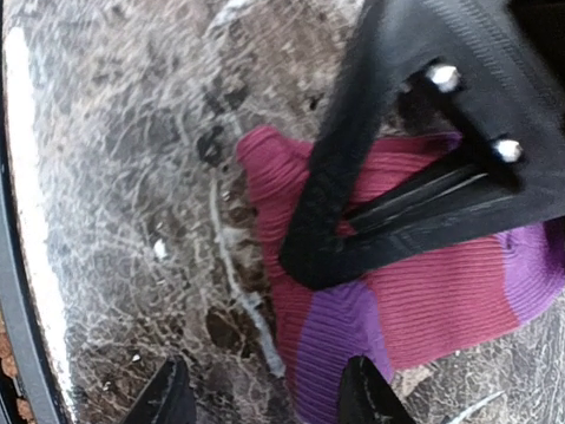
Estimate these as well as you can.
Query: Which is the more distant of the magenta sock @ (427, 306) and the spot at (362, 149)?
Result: The magenta sock @ (427, 306).
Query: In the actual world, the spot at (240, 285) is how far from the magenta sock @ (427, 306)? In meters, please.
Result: Approx. 0.064 meters.
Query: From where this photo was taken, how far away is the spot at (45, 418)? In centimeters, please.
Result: Approx. 9.9 centimeters.
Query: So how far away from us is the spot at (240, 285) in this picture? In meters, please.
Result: Approx. 0.122 meters.
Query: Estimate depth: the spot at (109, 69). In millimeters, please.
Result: Approx. 109 millimeters.
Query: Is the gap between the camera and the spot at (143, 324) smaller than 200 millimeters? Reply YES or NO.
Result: YES.
